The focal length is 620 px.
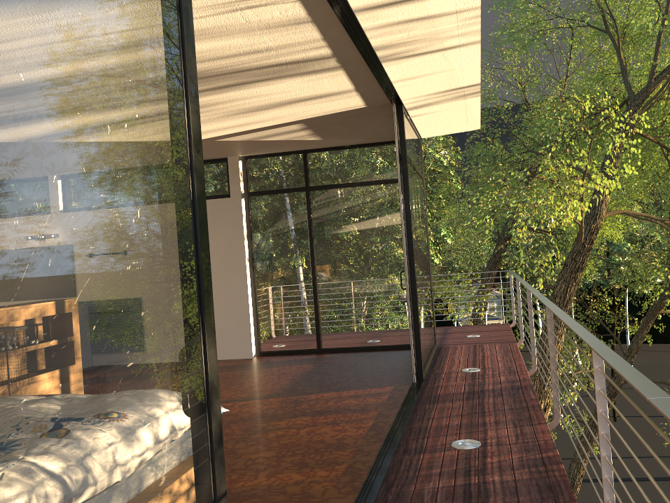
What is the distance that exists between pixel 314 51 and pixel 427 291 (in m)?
3.40

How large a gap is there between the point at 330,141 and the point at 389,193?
1.13 metres

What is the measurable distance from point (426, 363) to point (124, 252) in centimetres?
514

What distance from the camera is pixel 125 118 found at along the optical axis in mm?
1099

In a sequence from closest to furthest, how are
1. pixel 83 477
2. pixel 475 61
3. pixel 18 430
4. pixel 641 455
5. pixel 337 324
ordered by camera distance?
pixel 18 430 → pixel 83 477 → pixel 475 61 → pixel 337 324 → pixel 641 455

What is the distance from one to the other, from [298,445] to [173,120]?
10.0ft

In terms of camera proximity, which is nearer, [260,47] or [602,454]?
[602,454]

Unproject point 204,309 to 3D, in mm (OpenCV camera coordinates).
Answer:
(-274, 121, 1326)

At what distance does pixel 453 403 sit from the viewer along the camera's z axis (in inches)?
181

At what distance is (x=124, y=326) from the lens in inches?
41.4

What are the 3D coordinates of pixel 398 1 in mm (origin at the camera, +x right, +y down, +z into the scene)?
(352, -1375, 3376)

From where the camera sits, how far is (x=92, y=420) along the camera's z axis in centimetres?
95

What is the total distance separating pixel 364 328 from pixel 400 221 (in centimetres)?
136

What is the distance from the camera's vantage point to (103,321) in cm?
100

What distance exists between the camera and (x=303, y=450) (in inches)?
151

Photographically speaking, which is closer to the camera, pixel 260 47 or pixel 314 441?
pixel 260 47

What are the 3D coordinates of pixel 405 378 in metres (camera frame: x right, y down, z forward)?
(0.65, 1.17, 5.68)

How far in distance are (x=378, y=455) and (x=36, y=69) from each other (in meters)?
3.10

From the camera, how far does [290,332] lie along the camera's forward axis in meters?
7.65

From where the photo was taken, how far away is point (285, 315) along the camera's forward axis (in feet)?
25.1

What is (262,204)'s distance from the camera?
771 cm

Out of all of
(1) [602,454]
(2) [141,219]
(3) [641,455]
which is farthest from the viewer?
(3) [641,455]

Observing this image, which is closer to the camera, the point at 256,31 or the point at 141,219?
the point at 141,219
